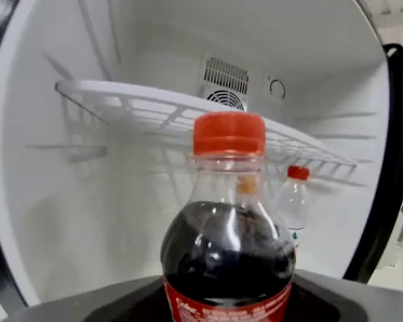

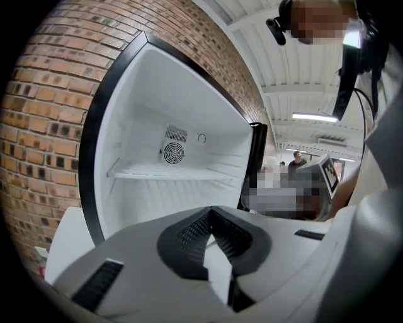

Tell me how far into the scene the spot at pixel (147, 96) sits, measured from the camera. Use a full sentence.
The z-distance from the camera to the spot at pixel (147, 96) is 7.2 in.

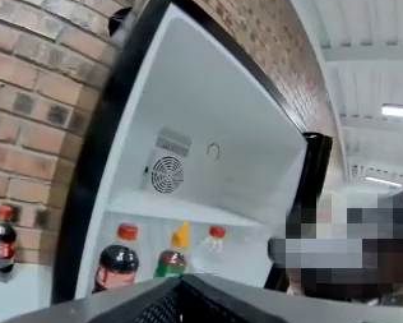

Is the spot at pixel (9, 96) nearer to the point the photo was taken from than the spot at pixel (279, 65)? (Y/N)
Y

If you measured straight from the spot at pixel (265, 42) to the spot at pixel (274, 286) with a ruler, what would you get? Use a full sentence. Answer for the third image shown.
Taking depth into account, the spot at pixel (265, 42) and the spot at pixel (274, 286) are 41.0 in apart.

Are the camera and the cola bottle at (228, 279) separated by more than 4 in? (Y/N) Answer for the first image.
N

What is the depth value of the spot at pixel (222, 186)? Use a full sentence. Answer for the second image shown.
The spot at pixel (222, 186) lies at roughly 15.1 in from the camera.

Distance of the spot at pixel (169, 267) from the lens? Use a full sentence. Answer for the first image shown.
The spot at pixel (169, 267) lies at roughly 2.6 in from the camera.

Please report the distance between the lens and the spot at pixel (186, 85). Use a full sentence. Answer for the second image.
The spot at pixel (186, 85) has a depth from the camera of 6.1 in.

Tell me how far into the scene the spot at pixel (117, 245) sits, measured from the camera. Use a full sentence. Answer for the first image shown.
The estimated depth of the spot at pixel (117, 245) from the camera is 8.3 in.

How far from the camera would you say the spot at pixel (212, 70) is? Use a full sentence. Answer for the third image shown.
The spot at pixel (212, 70) appears at a camera distance of 9.3 in.

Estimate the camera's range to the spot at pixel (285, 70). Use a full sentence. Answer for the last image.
The spot at pixel (285, 70) lies at roughly 42.8 in from the camera.

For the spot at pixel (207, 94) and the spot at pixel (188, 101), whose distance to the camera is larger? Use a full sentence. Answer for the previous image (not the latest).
Between the spot at pixel (207, 94) and the spot at pixel (188, 101), the one lying at greater depth is the spot at pixel (188, 101).

